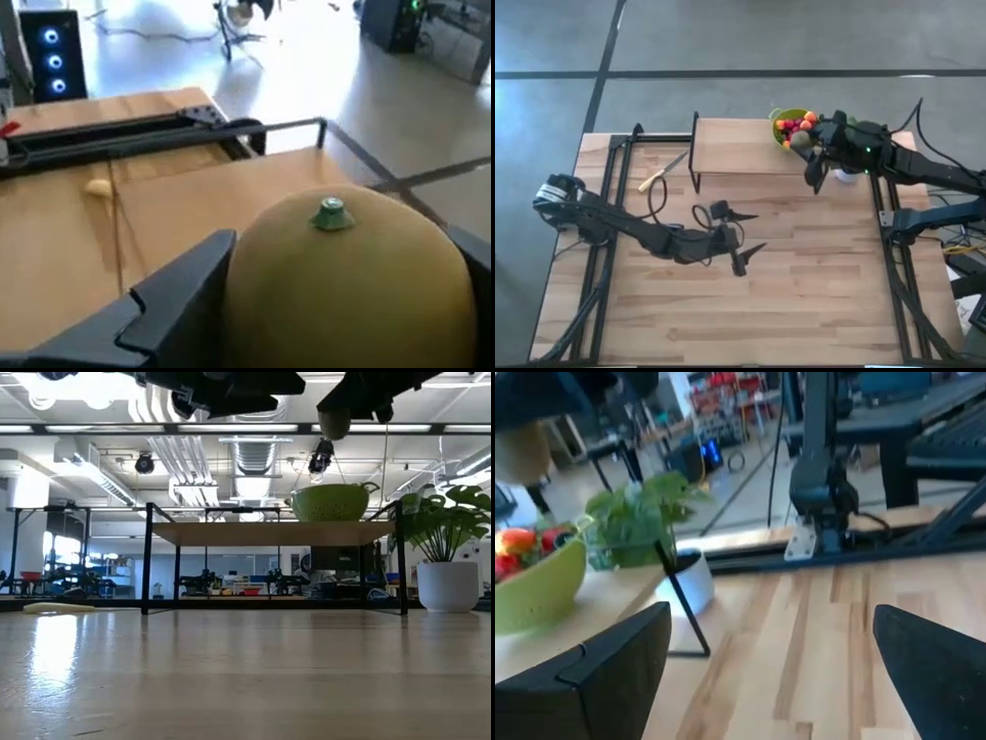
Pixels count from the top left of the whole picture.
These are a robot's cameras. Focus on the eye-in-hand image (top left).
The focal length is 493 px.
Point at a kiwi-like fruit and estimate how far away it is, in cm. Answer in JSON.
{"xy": [347, 310], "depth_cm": 7.5}
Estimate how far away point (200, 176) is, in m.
0.428
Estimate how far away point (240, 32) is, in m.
3.247
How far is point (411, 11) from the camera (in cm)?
335.1
